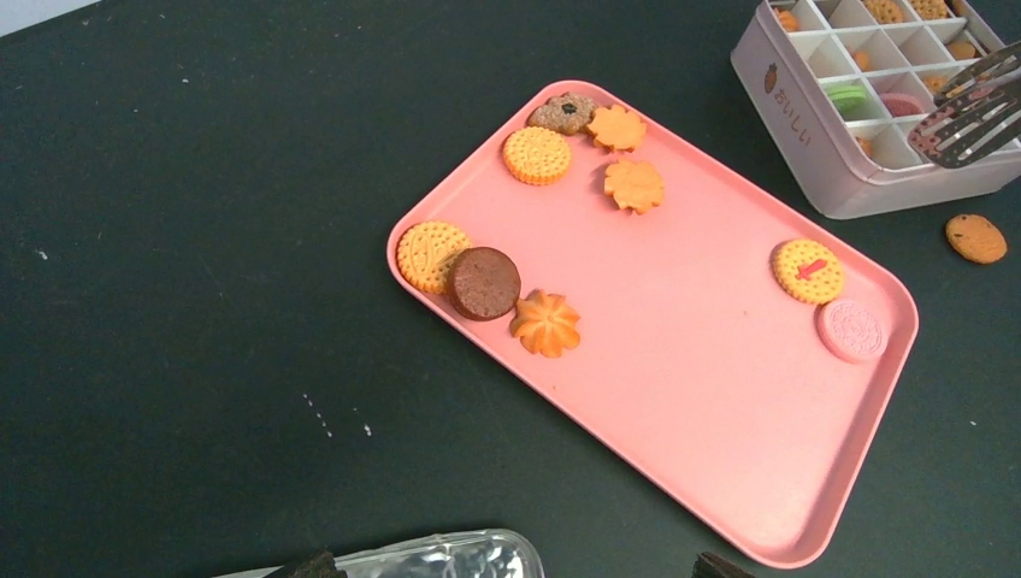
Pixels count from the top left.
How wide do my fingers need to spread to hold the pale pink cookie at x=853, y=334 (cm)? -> 4.4 centimetres
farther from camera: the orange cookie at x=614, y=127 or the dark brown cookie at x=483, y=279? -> the orange cookie
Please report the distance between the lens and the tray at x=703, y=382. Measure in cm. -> 32.0 centimetres
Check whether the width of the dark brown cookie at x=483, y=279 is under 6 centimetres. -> yes
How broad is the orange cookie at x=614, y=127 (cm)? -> 3.9 centimetres
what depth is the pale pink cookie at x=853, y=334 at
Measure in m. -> 0.337 metres
